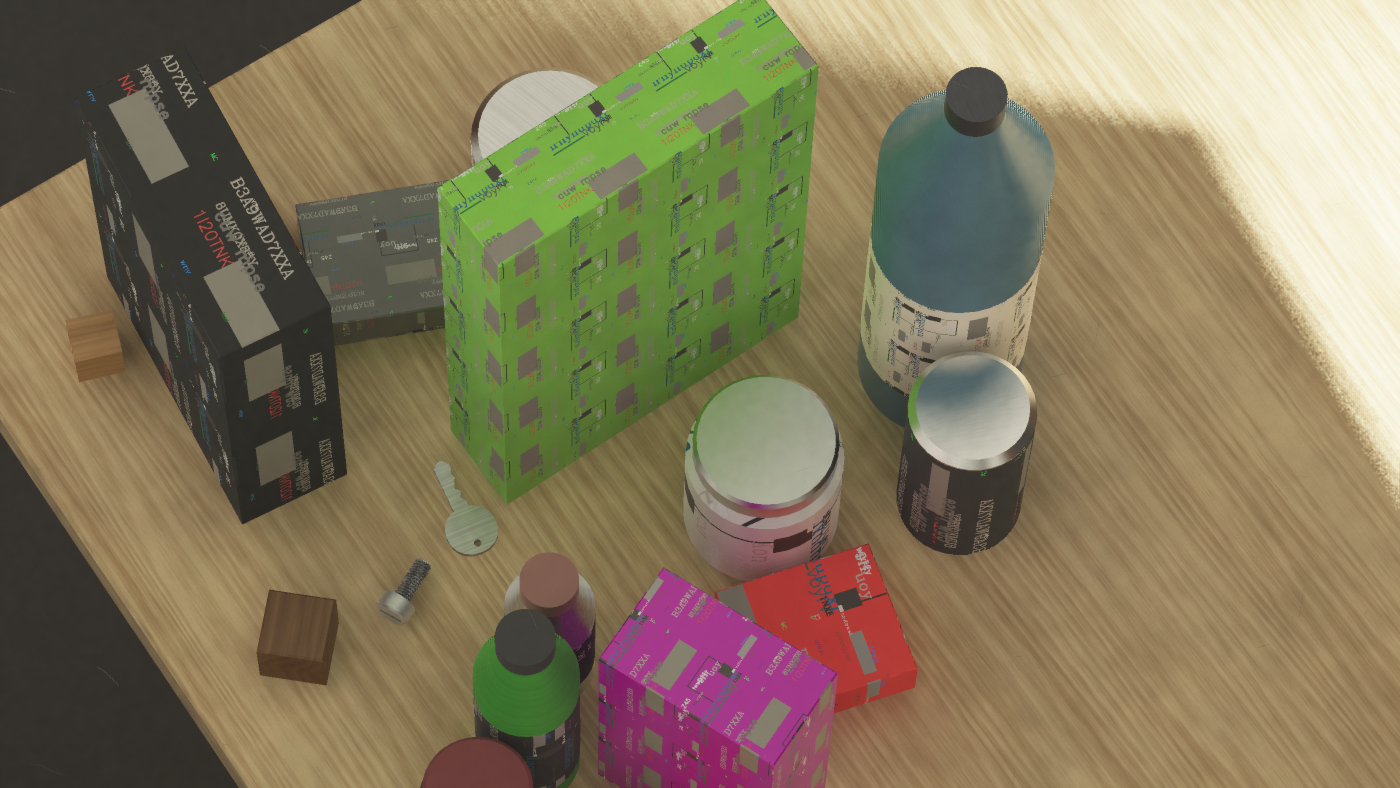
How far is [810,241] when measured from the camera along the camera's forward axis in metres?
3.008

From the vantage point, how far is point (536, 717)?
276.5cm

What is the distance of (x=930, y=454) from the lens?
2830 mm

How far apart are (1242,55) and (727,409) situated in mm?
397

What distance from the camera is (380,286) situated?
2.962 meters

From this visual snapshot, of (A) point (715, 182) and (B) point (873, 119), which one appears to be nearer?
(A) point (715, 182)

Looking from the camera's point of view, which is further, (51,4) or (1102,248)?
(51,4)

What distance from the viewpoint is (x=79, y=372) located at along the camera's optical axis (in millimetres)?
2956

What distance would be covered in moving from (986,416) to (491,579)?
283 mm

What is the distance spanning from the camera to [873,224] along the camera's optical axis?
2.818m

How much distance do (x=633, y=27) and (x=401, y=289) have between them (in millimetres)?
214

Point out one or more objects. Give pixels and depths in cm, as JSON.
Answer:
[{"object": "can", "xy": [965, 453], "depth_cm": 282.6}, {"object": "block", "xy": [95, 345], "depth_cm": 294.8}]

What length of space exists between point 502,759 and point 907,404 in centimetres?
31.5

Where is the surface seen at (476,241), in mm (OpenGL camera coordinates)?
(-107, 73, -2685)

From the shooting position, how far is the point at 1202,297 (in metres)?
2.999

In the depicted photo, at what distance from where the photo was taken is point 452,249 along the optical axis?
2.735 metres

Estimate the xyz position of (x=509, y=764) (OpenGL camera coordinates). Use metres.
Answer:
(-0.095, -0.184, -2.778)

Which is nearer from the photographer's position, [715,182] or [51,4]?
[715,182]
